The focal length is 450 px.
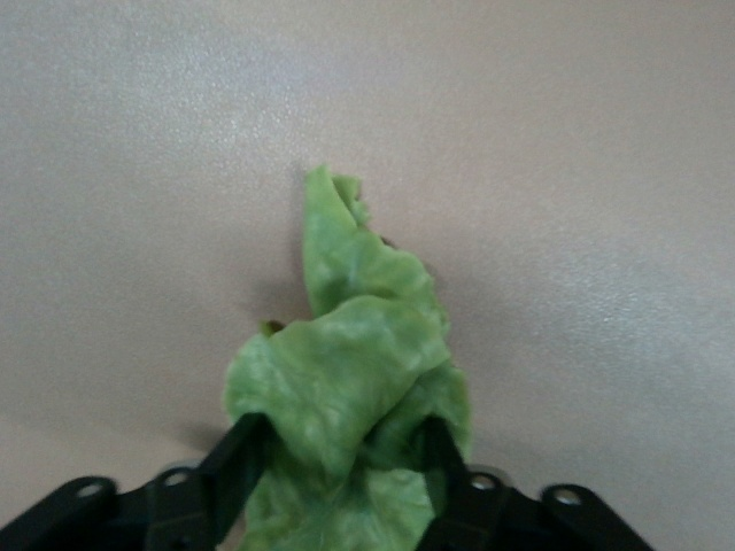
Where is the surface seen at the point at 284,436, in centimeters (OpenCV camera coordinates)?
(-2.5, 4.5, 12.8)

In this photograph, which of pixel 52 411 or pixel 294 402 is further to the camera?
pixel 52 411

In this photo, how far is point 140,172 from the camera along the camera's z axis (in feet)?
0.447

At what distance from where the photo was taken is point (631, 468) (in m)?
0.156

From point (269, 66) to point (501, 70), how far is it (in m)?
0.069

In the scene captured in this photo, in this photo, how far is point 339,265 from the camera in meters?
0.130

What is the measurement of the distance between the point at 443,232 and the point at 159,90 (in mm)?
96

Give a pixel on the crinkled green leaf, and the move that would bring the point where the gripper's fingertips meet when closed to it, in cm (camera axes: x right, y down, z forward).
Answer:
[350,379], offset (0.5, -3.5, -4.2)

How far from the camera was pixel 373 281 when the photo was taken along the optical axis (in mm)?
130

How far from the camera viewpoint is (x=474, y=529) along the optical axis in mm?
88

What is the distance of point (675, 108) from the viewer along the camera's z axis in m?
0.135

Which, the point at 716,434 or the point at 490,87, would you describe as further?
the point at 716,434

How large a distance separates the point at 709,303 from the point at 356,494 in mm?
130

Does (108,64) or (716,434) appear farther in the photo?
(716,434)

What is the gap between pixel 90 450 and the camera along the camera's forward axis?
152mm

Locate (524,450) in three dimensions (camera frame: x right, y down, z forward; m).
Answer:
(0.053, 0.059, 0.154)

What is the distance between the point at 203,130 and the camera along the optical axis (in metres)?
0.134

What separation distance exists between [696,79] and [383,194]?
10.1cm
